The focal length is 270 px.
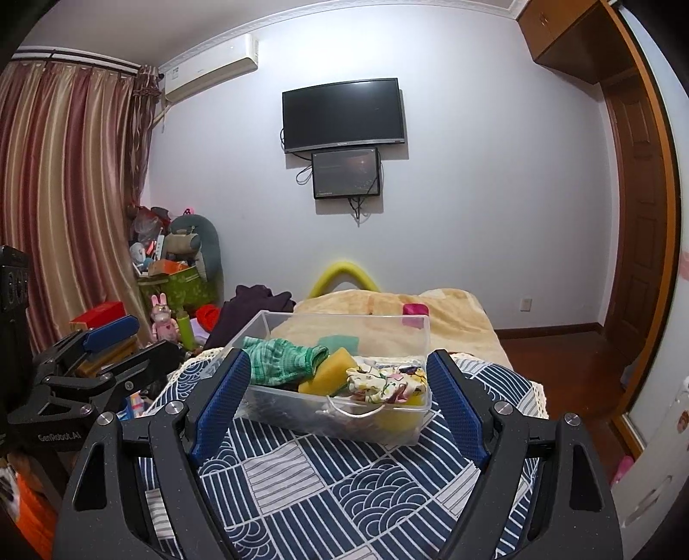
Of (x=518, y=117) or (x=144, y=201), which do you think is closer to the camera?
(x=518, y=117)

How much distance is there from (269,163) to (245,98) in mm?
565

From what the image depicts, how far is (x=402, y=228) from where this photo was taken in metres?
1.537

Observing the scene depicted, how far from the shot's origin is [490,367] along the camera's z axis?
30.3cm

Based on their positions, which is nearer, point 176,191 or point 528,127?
point 528,127

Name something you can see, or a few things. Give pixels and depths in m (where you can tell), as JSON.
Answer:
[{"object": "floral cloth", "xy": [383, 384], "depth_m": 0.218}, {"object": "beige blanket", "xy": [379, 306], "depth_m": 0.845}, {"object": "clear plastic bin", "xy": [405, 431]}, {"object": "green knit glove", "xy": [280, 360], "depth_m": 0.287}, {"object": "yellow sponge", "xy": [330, 373], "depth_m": 0.259}]

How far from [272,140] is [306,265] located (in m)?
0.867

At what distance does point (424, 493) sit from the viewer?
184mm

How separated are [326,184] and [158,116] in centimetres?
169.4

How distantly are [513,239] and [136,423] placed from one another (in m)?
1.819

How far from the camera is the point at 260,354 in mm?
277

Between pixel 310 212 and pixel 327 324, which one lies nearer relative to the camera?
pixel 327 324

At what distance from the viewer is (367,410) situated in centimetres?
22.2

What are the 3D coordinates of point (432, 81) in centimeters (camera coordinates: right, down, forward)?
(59.3, -125.9, 120.1)

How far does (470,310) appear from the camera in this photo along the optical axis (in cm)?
80.1

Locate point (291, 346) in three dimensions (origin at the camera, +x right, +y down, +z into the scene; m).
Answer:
(-0.052, 0.069, 0.300)

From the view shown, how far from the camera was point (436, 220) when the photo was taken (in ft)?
4.850

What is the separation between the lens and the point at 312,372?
26.5 centimetres
